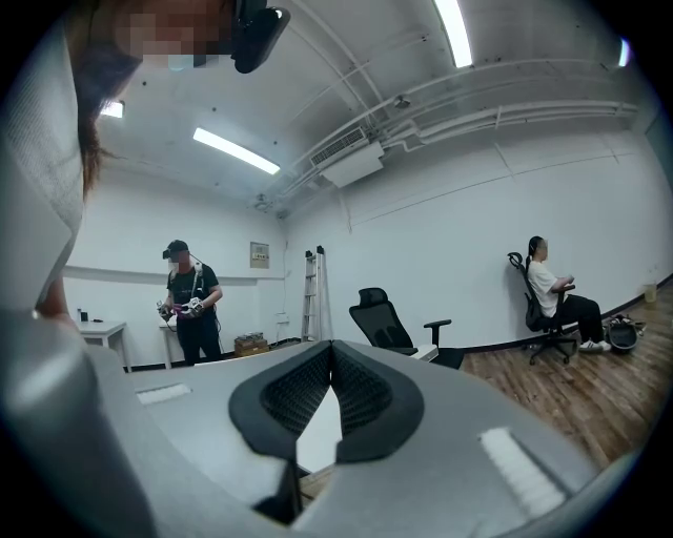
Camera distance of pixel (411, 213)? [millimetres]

In this image, the depth of pixel (411, 213) is roughly 2022 millimetres.

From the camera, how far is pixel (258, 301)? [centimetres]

In camera coordinates, pixel (258, 301) has a depth of 286.0 centimetres.

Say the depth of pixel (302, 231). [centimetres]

Looking through the camera, pixel (302, 231) is about 327.7 centimetres away.

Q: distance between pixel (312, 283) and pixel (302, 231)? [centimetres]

The distance of pixel (312, 283) from pixel (302, 231) is about 115.6 centimetres.

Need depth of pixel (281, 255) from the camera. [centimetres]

Pixel (281, 255) lies at roughly 346.3 centimetres from the camera.

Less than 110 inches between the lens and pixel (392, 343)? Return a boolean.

True

